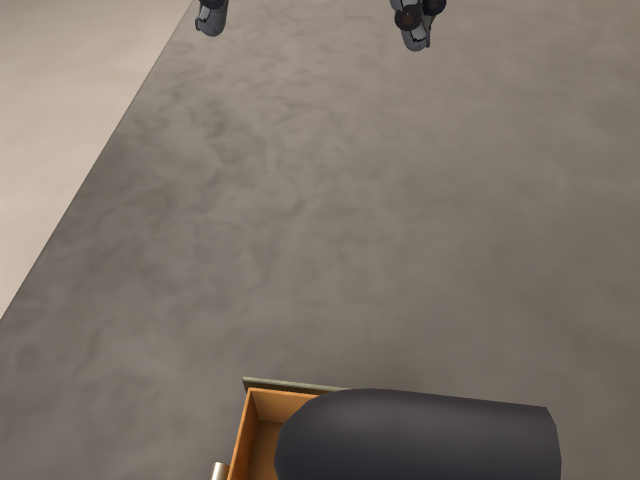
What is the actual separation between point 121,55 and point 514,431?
2.218 metres

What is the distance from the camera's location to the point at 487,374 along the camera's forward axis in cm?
33.5

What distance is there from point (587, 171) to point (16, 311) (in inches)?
18.27

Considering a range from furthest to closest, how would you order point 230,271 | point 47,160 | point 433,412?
point 47,160 → point 230,271 → point 433,412

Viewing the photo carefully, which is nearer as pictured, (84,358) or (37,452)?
(37,452)

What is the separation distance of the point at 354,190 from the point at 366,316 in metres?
0.123

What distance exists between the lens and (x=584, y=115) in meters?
0.499

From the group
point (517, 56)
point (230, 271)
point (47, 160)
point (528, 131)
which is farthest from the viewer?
point (47, 160)

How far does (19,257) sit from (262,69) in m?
1.126

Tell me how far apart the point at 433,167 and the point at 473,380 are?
198 mm

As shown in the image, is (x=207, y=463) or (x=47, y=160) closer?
(x=207, y=463)

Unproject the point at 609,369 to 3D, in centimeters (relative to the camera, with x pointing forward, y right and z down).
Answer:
(33.4, 18.4, 8.2)

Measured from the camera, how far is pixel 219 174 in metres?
0.460

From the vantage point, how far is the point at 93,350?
0.353 meters

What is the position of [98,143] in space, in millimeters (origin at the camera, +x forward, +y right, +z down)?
(1682, -707, -308)

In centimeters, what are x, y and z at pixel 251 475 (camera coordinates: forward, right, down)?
(29.1, -3.8, 13.0)

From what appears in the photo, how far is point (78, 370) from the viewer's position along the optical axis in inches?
13.55

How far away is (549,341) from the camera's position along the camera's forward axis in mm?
348

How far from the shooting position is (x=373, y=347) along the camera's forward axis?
1.145ft

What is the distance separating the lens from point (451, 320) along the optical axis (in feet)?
1.182

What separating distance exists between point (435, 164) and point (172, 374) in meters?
0.277

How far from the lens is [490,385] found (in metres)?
0.330

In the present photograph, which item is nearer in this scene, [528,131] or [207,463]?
[207,463]
